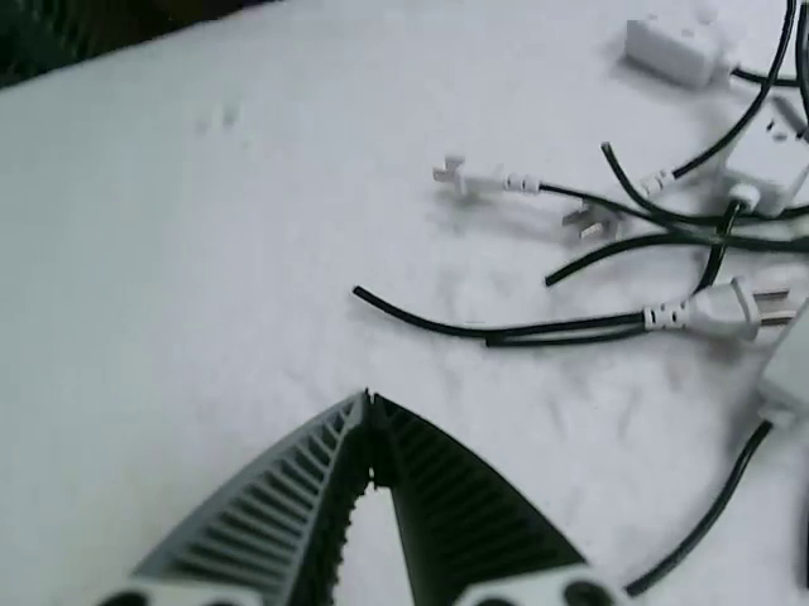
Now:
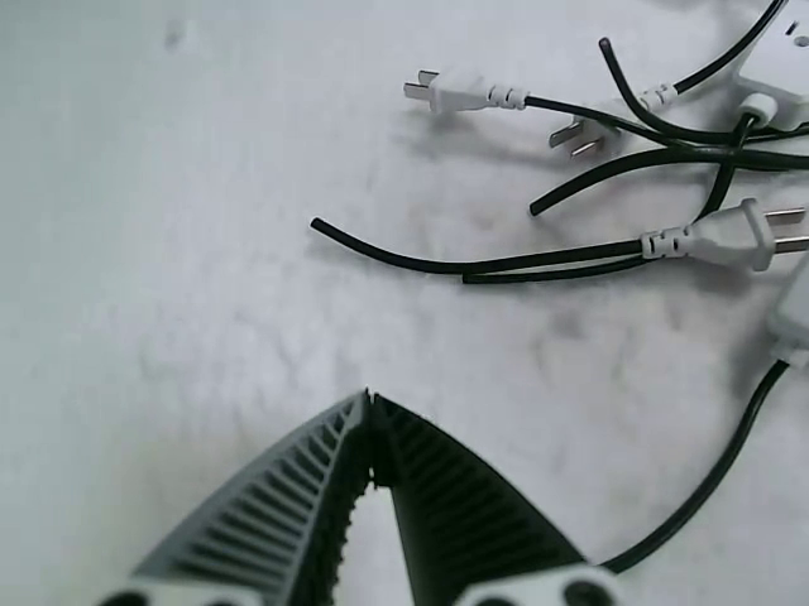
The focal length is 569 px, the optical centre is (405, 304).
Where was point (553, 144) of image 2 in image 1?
[564, 224]
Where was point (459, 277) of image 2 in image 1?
[482, 340]
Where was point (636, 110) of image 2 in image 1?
[636, 198]
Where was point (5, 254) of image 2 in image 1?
[76, 313]
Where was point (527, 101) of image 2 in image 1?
[541, 188]
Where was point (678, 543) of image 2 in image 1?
[679, 584]
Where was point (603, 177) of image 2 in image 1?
[608, 254]
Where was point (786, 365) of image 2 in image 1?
[770, 426]
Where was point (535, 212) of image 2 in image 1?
[549, 284]
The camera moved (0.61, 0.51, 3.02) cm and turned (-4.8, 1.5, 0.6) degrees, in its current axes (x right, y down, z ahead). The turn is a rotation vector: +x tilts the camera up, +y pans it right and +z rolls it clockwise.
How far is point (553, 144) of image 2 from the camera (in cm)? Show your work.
Match in image 1: (564, 224)
Lens distortion: small
Without the rotation = (564, 224) rotated by (4.8, -1.5, -0.6) degrees = (549, 174)
Disparity in y = 174 − 144 = 30 px
Pixels from centre = 174 − 304 = -130 px
Depth = (focal length × move down − pixels from centre × move ahead) ÷ disparity = (569 × 0.51 − (-130) × 3.02) ÷ 30 = (290.19 − (-392.6)) ÷ 30 = 682.79 ÷ 30 = 22.8 cm
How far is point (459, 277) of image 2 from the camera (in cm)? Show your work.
Match in image 1: (482, 340)
Lens distortion: small
Without the rotation = (482, 340) rotated by (4.8, -1.5, -0.6) degrees = (467, 292)
Disparity in y = 292 − 277 = 15 px
Pixels from centre = 292 − 304 = -12 px
Depth = (focal length × move down − pixels from centre × move ahead) ÷ disparity = (569 × 0.51 − (-12) × 3.02) ÷ 15 = (290.19 − (-36.24)) ÷ 15 = 326.43 ÷ 15 = 21.8 cm
